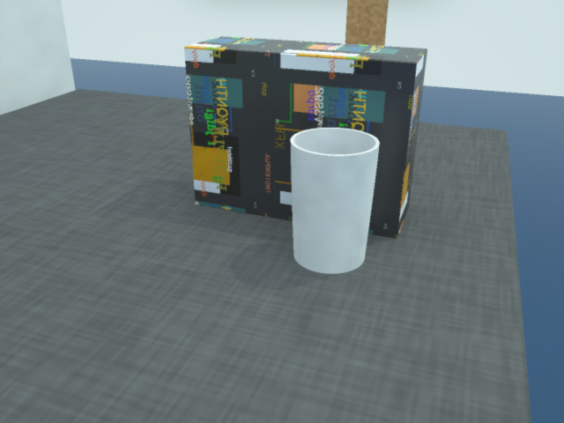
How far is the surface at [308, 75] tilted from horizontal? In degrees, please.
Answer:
roughly 90 deg
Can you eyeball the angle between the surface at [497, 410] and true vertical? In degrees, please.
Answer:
roughly 90 deg
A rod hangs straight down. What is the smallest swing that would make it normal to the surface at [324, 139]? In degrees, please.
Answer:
roughly 88 deg
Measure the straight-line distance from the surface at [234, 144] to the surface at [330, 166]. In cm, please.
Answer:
roughly 12.8 cm
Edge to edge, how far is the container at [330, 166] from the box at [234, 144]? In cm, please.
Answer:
roughly 1.3 cm
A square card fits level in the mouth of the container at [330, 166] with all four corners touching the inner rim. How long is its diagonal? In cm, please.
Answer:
roughly 5.7 cm
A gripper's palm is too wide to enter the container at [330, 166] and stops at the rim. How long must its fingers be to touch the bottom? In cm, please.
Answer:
roughly 8.7 cm
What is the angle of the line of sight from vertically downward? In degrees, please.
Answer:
roughly 64 deg
